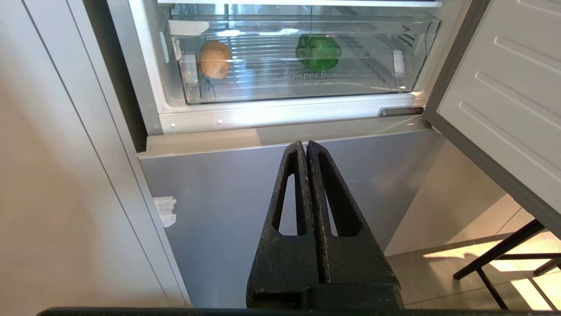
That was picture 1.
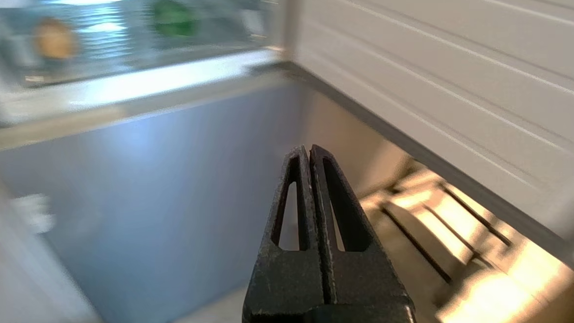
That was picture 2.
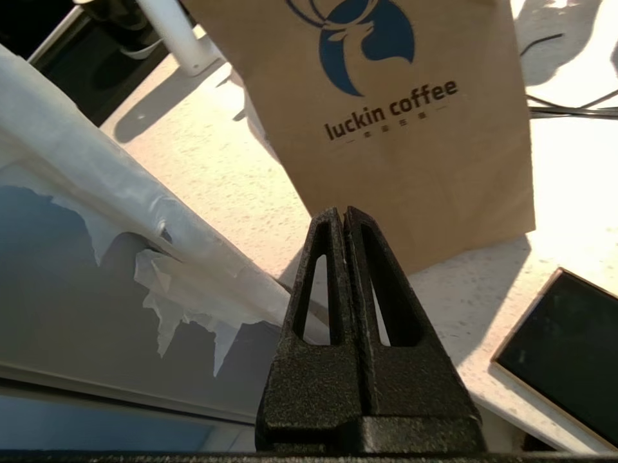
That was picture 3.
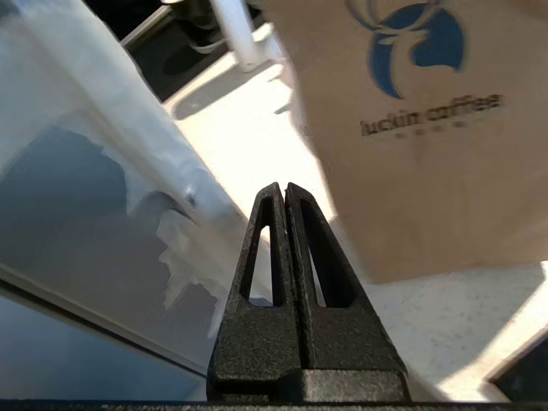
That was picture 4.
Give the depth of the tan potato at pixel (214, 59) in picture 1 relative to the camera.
Around 48.6 cm
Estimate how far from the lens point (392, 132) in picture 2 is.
Around 49.0 cm
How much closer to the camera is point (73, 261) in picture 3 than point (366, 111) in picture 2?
39.4 cm
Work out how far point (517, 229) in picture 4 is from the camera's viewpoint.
Around 24.8 cm
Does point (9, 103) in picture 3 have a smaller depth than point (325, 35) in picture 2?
Yes
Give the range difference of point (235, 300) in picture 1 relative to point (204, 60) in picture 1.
Around 42.0 cm
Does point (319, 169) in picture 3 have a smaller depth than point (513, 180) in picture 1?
Yes
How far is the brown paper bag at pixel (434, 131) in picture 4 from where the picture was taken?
Around 20.6 cm
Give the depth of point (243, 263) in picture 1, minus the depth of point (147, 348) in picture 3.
59.5 cm
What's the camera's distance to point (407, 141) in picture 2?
Around 48.0 cm
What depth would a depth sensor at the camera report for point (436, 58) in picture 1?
Around 53.9 cm
